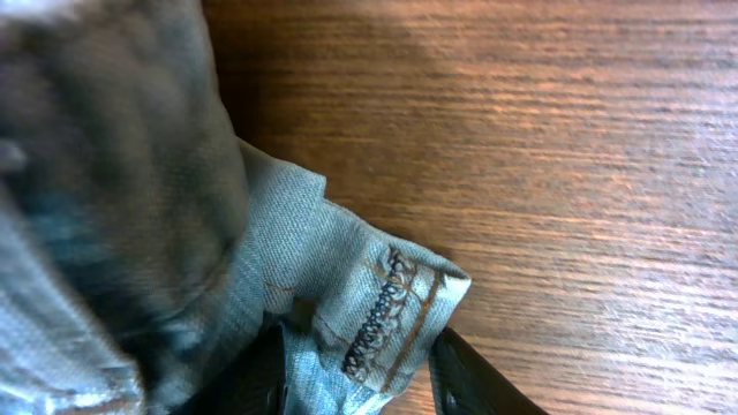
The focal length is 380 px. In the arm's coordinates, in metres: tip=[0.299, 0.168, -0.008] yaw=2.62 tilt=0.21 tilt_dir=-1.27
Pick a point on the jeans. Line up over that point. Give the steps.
Jeans: pixel (392, 306)
Spot straight below the gripper: (364, 343)
Offset right in the image: about 0.007 m
Offset up in the image: about 0.011 m
Image right, in the arm's axes = (cos(yaw), sin(yaw)) = (cos(2.62), sin(2.62)) = (-0.867, 0.498)
Image up, in the arm's axes = (-sin(yaw), cos(yaw)) = (-0.498, -0.867)
Move = offset right * image right + offset up * image up = 0.007 * (-0.867, 0.498) + 0.011 * (-0.498, -0.867) = (-0.012, -0.006) m
Goal = tip + move = (0.299, 0.168) + (-0.012, -0.006) = (0.287, 0.162) m
Distance to move = sqrt((-0.012)^2 + (-0.006)^2) = 0.013 m
Lined up already (within 0.02 m)? 0.013 < 0.02, so yes
